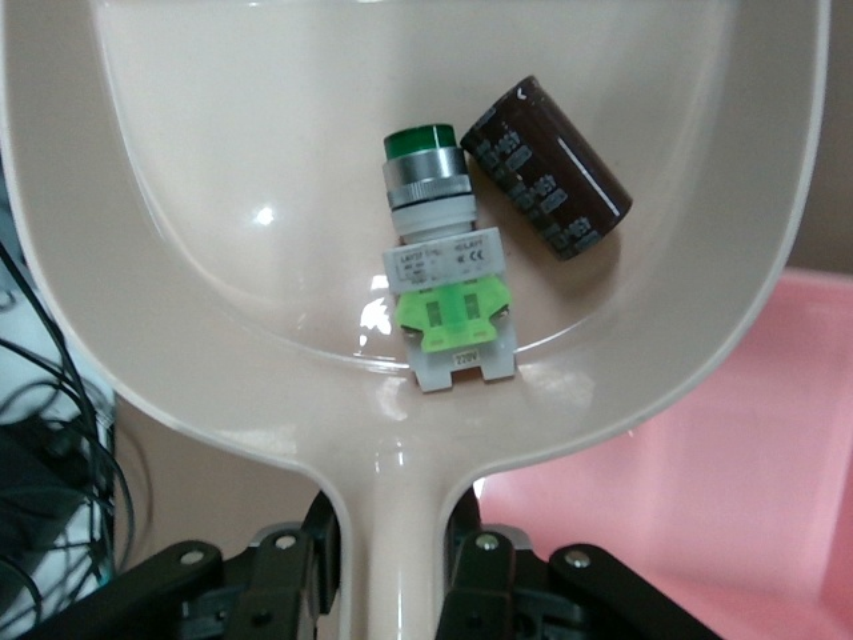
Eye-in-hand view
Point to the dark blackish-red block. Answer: (549, 167)
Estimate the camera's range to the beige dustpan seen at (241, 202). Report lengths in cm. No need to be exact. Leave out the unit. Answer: 21
